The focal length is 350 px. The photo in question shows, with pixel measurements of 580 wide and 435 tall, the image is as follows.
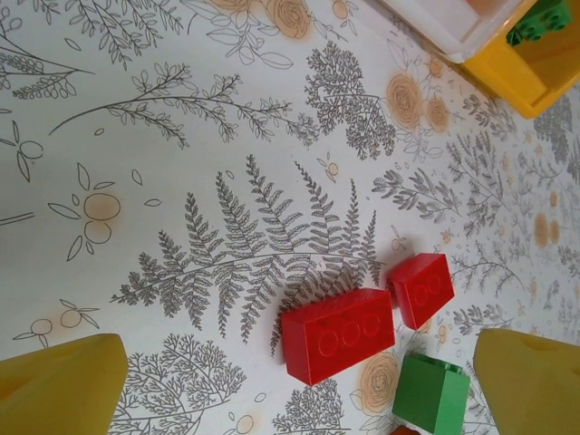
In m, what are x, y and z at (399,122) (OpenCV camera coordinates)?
(0.075, -0.068, 0.251)

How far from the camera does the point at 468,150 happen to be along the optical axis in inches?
12.08

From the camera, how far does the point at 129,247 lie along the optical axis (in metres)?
0.144

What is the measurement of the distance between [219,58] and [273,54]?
3.3cm

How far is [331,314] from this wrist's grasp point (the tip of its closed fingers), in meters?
0.084

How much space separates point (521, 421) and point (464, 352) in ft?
0.793

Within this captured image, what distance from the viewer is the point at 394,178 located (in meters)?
0.245

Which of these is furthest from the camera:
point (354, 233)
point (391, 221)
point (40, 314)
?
point (391, 221)

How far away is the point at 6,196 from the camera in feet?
0.398

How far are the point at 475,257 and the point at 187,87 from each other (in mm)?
270

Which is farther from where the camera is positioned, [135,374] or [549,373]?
[135,374]

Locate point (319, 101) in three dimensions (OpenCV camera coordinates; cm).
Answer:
(1.5, -6.9, 20.7)

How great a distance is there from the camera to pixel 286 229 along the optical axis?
190mm

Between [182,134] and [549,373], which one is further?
[182,134]

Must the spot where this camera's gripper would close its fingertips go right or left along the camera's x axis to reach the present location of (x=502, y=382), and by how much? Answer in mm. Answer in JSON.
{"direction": "right", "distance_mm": 48}

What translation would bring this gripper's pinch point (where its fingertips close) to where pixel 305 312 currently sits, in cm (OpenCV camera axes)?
(0.5, 1.4, 8.7)

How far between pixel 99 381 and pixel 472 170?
31.5cm

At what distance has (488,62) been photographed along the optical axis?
0.839ft

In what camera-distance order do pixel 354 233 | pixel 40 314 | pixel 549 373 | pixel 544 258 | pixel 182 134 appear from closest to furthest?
1. pixel 549 373
2. pixel 40 314
3. pixel 182 134
4. pixel 354 233
5. pixel 544 258

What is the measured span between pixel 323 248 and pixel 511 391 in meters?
0.131

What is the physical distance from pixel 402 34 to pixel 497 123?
0.494ft

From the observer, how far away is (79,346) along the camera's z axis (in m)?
0.082

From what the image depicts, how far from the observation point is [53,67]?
131mm

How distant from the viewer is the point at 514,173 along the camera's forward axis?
1.180 ft

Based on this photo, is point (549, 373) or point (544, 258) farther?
point (544, 258)

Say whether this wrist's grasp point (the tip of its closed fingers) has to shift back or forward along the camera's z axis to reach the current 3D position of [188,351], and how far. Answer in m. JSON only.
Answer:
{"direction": "forward", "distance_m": 0.063}

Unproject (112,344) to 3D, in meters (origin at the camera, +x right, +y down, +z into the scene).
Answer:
(-0.046, 0.032, 0.089)
